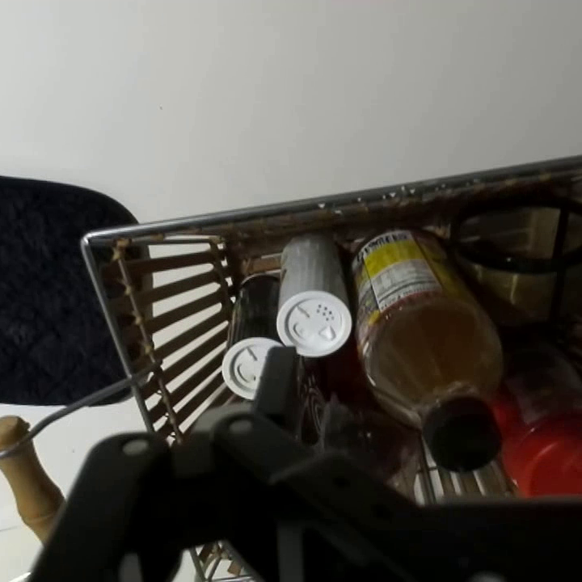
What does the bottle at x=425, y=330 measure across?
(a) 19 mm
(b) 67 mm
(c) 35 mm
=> (b) 67 mm
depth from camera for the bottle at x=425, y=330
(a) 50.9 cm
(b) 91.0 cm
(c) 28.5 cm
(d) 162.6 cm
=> (c) 28.5 cm
